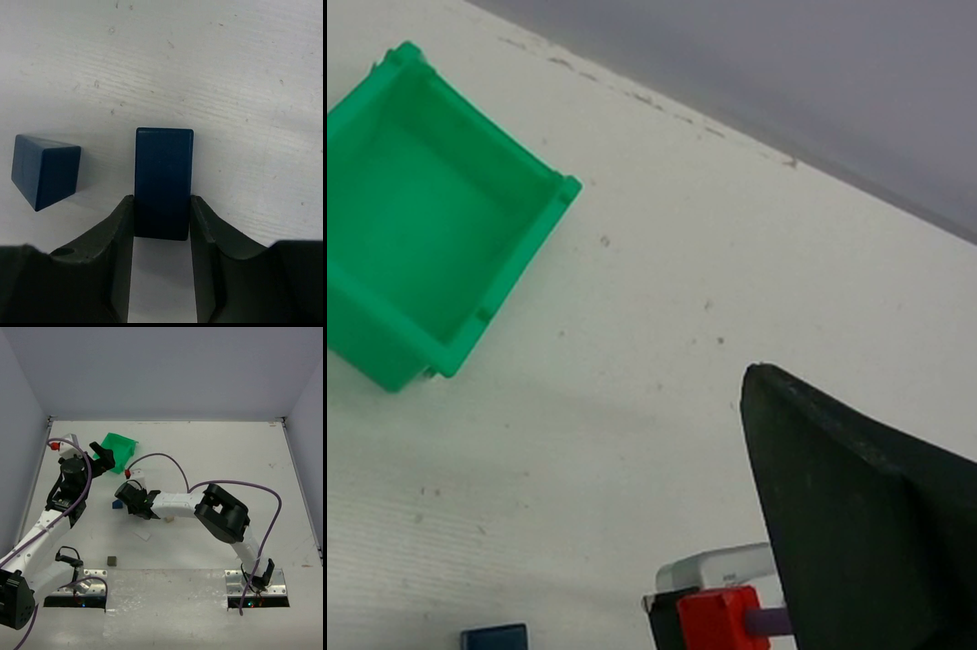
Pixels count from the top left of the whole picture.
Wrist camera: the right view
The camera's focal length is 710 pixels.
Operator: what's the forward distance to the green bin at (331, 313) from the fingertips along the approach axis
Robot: 143 mm
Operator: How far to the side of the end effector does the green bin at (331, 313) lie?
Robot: 101 mm to the left
